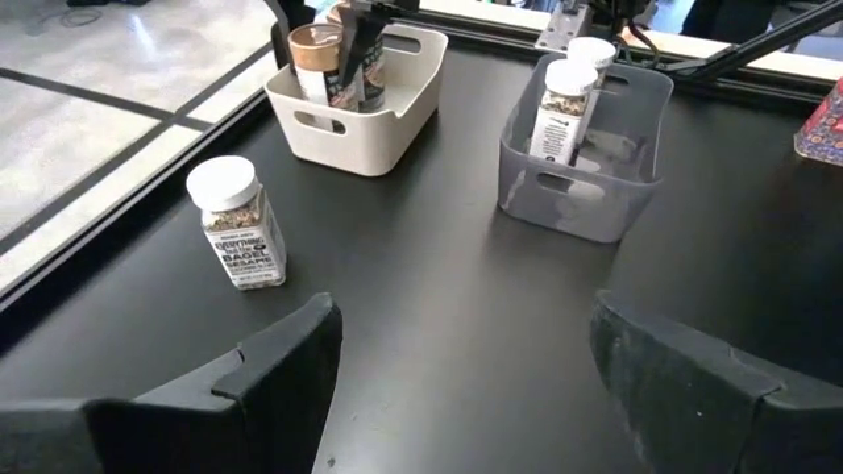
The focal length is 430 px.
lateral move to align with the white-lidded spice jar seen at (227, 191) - left by 14.5 cm
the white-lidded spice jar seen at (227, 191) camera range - 28.7 cm
